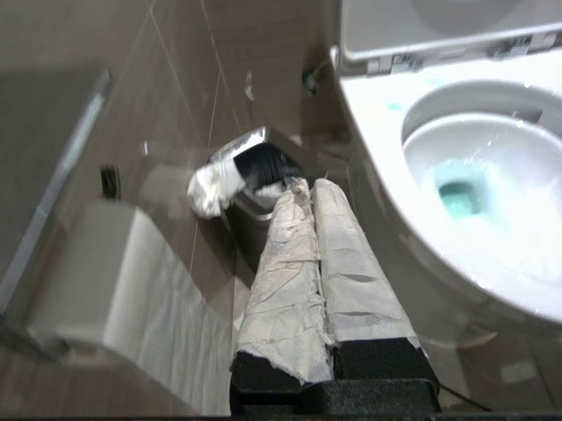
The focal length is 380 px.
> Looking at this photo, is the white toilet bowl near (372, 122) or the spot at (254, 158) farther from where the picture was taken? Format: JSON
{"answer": "spot at (254, 158)"}
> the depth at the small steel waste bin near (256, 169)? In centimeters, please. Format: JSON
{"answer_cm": 86.3}
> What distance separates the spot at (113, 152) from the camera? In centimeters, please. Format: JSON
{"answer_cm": 43.4}
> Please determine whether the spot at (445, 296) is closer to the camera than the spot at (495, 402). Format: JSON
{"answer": true}
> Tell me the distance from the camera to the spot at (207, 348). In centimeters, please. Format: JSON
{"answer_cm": 40.0}
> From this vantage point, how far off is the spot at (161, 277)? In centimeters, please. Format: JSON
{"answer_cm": 30.9}
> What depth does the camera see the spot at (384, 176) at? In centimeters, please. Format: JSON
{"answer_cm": 52.9}
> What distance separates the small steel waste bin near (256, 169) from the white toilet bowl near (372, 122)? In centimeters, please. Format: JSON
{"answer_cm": 33.4}
